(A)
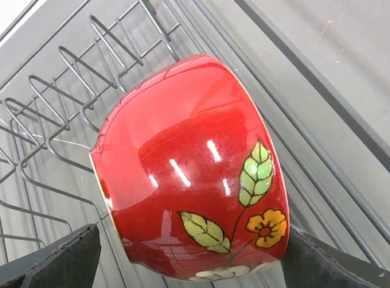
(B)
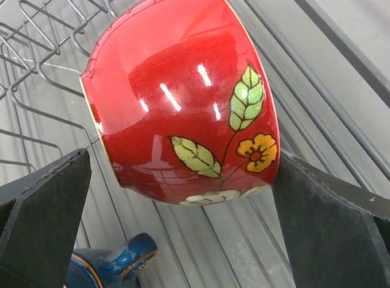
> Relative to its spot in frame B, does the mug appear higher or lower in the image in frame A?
lower
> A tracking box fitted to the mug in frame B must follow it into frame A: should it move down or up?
down
